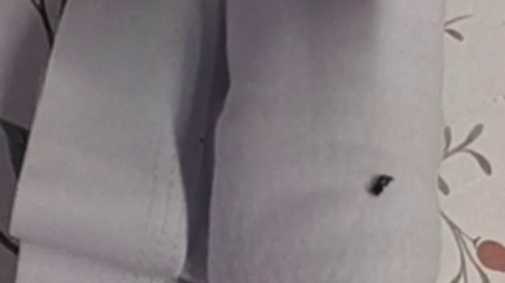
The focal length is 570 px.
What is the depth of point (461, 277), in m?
0.126
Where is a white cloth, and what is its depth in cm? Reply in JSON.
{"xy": [322, 262], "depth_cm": 7.7}
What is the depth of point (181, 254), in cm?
8.8
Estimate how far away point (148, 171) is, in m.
0.089
